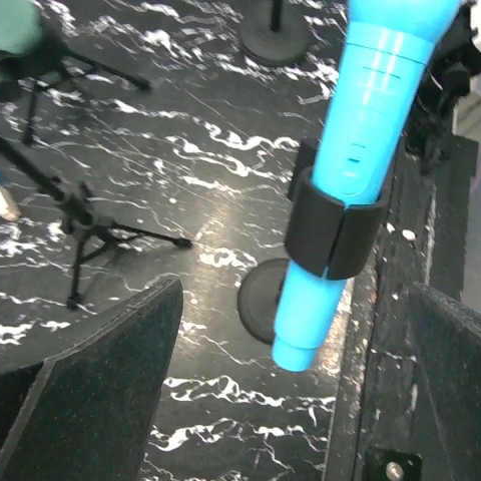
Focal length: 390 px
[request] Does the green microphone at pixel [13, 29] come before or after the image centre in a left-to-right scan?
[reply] before
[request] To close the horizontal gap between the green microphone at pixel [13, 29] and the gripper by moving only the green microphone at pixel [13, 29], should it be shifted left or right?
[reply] right
